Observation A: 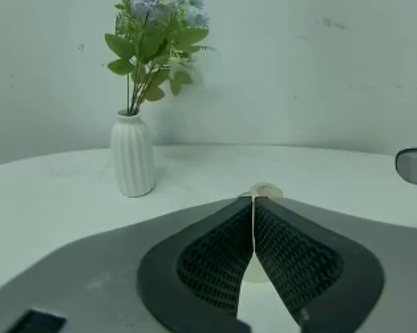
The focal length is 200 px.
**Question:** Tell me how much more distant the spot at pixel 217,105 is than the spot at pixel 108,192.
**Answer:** The gap is 10.2cm.

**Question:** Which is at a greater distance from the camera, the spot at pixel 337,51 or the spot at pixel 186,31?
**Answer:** The farther one is the spot at pixel 337,51.

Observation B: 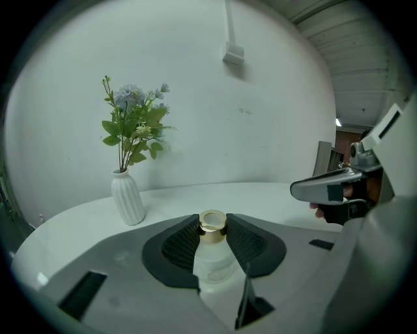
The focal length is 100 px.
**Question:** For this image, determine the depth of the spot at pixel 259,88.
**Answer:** Roughly 35.8cm from the viewpoint.

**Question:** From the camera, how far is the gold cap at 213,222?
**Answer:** About 9.6cm from the camera.

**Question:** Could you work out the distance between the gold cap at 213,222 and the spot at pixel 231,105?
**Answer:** About 39.9cm apart.

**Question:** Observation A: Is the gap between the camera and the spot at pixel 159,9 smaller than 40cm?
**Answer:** yes

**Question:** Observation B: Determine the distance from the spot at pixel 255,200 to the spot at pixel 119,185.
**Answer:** My estimate is 36.0cm.

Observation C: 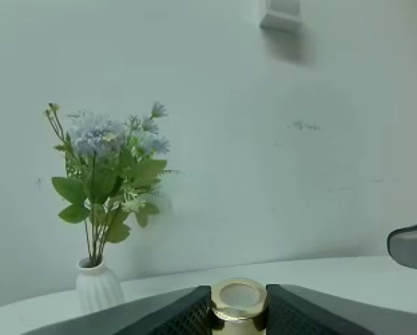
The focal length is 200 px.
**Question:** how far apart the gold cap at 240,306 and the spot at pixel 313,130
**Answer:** That's roughly 42.4cm.

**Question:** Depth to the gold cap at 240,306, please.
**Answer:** It's 8.6cm away.

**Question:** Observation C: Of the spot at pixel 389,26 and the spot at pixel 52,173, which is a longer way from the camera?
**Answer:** That's the spot at pixel 389,26.

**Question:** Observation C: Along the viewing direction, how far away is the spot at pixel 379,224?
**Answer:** Close to 45.2cm.

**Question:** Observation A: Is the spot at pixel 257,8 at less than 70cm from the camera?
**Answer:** yes

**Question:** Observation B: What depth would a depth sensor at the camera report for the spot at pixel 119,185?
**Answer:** 14.9cm from the camera.

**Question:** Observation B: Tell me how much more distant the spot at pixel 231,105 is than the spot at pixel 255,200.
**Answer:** Close to 5.2cm.

